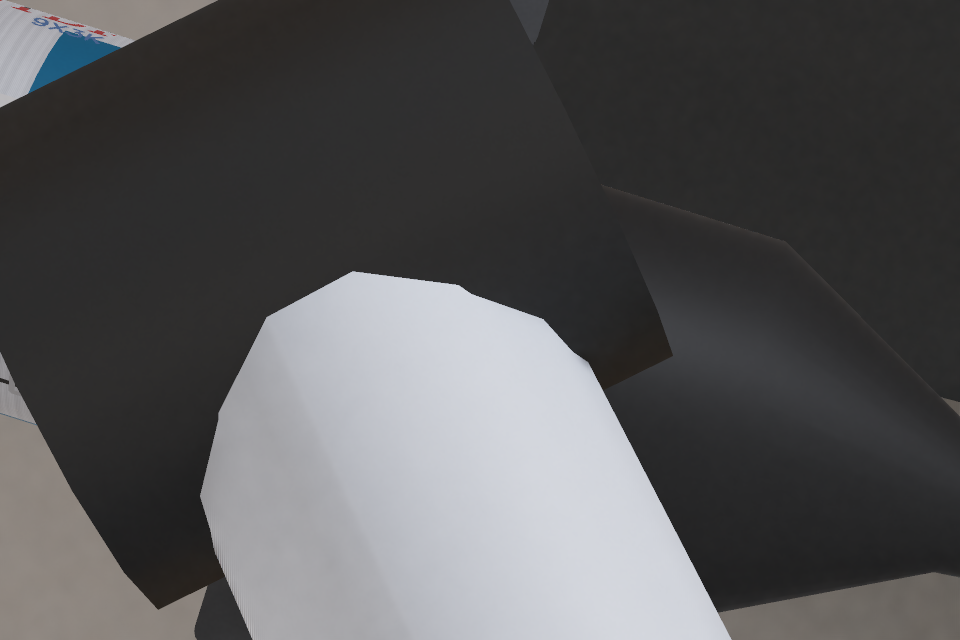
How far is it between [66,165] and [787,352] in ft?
0.909

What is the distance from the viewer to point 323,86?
41.1 cm

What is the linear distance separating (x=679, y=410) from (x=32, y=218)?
26.6 centimetres

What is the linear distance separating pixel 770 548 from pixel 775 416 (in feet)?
0.098

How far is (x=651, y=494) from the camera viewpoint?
41.3 centimetres

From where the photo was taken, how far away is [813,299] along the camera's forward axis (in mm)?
678

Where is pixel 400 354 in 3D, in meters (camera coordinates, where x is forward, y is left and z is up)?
(0.402, 0.010, -0.004)

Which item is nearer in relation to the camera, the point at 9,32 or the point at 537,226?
the point at 537,226

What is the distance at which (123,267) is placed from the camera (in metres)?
0.408

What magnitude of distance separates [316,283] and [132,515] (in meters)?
0.040

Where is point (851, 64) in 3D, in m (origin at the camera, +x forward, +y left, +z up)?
(1.249, -0.146, 0.100)

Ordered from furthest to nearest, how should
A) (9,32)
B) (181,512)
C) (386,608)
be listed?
(9,32) > (181,512) > (386,608)

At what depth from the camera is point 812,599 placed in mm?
1842

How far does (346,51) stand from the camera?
413 millimetres

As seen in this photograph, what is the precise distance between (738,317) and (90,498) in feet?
0.898

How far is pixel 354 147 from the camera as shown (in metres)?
0.409

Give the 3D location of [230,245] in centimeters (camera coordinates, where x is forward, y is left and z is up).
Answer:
(40.8, 3.2, 1.0)

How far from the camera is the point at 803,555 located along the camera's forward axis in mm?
675

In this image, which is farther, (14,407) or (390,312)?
(14,407)

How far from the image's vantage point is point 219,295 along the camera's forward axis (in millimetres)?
407

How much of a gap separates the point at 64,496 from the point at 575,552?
5.026 feet

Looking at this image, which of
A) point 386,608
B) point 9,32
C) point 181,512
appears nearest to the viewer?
point 386,608

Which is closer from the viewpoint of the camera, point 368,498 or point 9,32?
point 368,498
